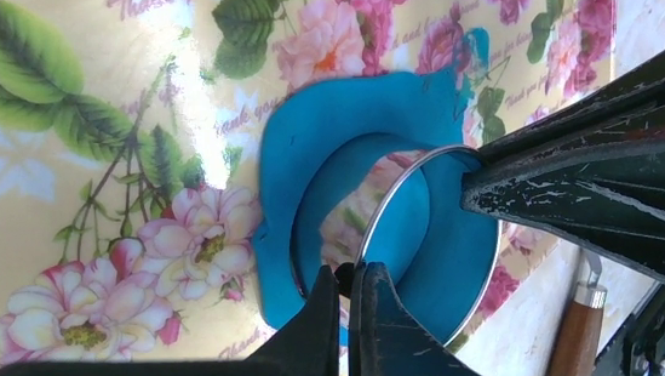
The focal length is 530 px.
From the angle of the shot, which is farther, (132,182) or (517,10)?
(517,10)

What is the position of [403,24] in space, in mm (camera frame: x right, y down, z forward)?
(23, -53, 171)

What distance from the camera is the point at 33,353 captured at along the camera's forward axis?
12.0cm

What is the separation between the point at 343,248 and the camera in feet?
0.469

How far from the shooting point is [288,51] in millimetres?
145

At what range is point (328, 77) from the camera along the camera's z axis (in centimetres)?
15.6

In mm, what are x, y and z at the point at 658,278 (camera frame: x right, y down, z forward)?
(100, 28, 154)

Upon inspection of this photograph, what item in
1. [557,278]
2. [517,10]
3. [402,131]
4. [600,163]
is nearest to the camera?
[600,163]

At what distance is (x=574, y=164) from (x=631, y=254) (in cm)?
3.9

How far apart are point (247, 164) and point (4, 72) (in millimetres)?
60

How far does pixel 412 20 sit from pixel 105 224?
0.113 metres

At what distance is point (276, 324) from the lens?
0.541ft

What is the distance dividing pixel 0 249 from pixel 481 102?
16.8cm

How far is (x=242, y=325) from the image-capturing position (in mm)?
158

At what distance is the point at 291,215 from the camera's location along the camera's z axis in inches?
6.18

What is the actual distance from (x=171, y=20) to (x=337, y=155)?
0.061 metres

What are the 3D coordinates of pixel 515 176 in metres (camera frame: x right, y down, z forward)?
(0.054, -0.003, 0.151)

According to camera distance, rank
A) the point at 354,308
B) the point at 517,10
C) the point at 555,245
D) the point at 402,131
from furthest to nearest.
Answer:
the point at 555,245, the point at 517,10, the point at 402,131, the point at 354,308

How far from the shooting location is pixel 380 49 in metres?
0.167

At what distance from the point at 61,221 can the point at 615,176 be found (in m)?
0.140

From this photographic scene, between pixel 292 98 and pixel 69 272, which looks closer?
pixel 69 272

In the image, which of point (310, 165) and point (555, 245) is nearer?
point (310, 165)

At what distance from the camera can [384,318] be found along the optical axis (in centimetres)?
10.0
